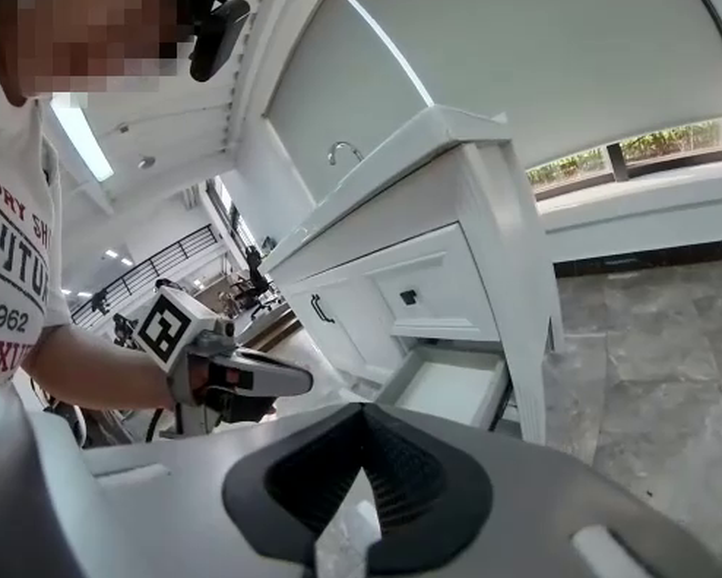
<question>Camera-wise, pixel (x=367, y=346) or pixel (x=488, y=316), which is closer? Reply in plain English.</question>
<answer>Between pixel (x=367, y=346) and pixel (x=488, y=316), the lens is nearest to pixel (x=488, y=316).</answer>
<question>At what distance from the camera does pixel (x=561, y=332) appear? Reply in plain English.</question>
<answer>Pixel (x=561, y=332) has a depth from the camera of 63.1cm.</answer>
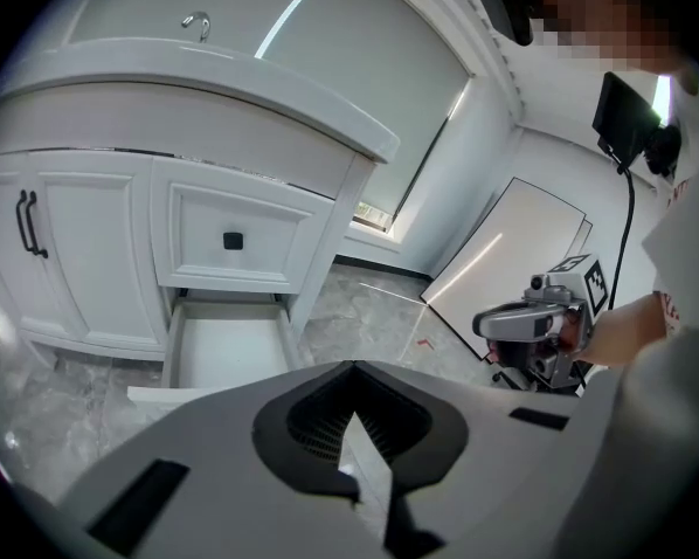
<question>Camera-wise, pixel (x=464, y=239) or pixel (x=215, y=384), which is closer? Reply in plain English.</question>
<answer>Between pixel (x=464, y=239) and pixel (x=215, y=384), the lens is nearest to pixel (x=215, y=384).</answer>
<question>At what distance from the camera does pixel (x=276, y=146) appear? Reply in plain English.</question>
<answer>Pixel (x=276, y=146) has a depth from the camera of 21.5cm.</answer>
